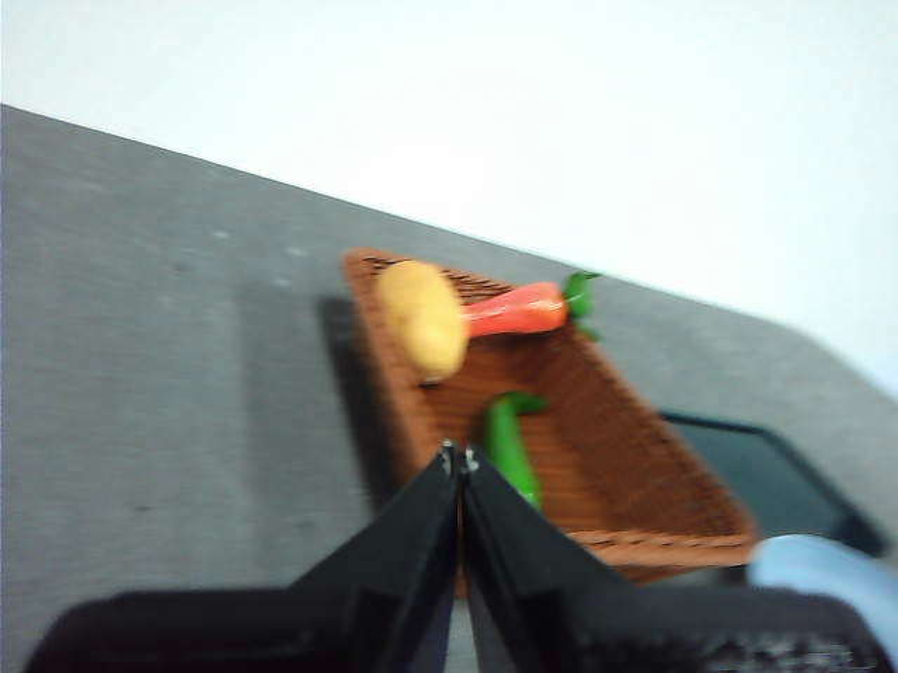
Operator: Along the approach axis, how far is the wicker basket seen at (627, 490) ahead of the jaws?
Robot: roughly 23.7 cm
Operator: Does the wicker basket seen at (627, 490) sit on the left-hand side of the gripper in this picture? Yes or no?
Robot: no
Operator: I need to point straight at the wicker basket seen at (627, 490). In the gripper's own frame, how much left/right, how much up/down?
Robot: 10.4 cm right and 16.0 cm down
